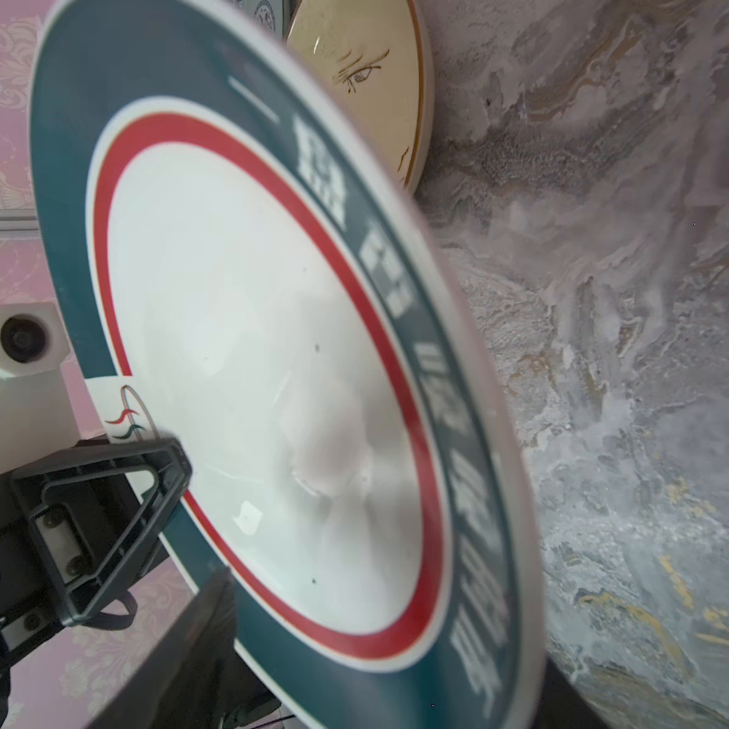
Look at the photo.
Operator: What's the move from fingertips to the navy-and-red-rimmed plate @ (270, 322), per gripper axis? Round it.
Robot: 2 centimetres left, 5 centimetres up, 2 centimetres forward
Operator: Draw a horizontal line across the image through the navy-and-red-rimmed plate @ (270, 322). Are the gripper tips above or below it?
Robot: below
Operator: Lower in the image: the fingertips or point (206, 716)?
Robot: point (206, 716)
